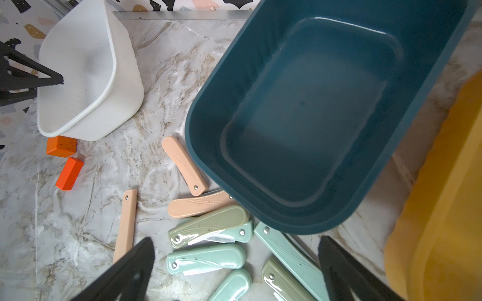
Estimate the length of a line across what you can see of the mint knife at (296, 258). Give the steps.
Actual size ~ 2.1 cm
Edge pixels: (287, 268), (303, 252)
Size in pixels = sqrt((303 - 287)**2 + (268 - 252)**2) = 23 px
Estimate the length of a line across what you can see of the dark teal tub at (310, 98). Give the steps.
Actual size ~ 16.4 cm
Edge pixels: (242, 28), (404, 132)
Size in pixels = sqrt((404 - 242)**2 + (132 - 28)**2) = 193 px
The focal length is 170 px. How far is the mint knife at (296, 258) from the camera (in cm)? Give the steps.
Depth = focal length * actual size / size in pixels = 170 * 2.1 / 23 = 15.5 cm
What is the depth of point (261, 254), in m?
0.181
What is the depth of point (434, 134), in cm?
16.0
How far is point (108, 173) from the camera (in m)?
0.278
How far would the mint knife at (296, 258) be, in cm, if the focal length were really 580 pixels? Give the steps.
Depth = focal length * actual size / size in pixels = 580 * 2.1 / 23 = 53.0 cm
